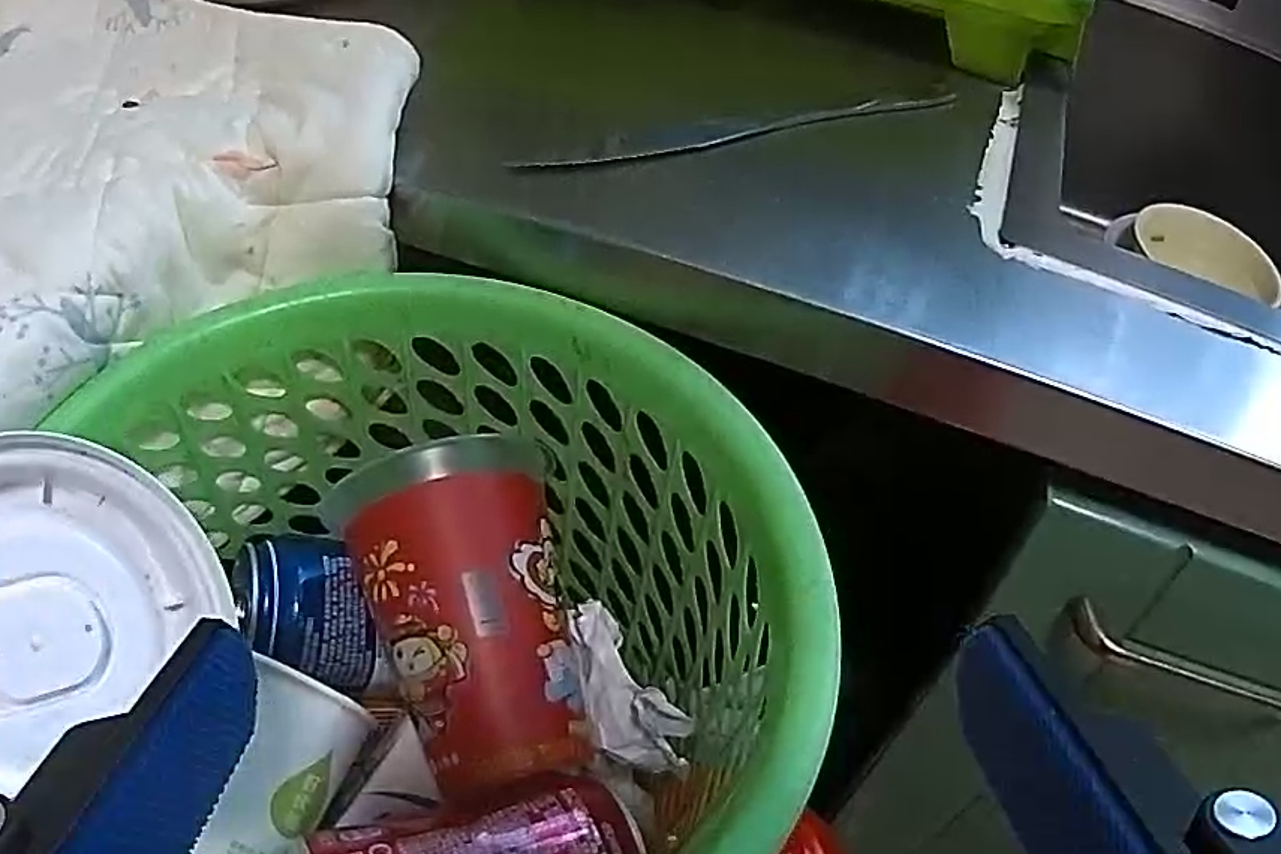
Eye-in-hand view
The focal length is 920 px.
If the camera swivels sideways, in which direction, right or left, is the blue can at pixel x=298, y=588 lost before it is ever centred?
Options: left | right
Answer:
right
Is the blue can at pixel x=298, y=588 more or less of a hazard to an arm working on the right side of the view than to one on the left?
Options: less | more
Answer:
less
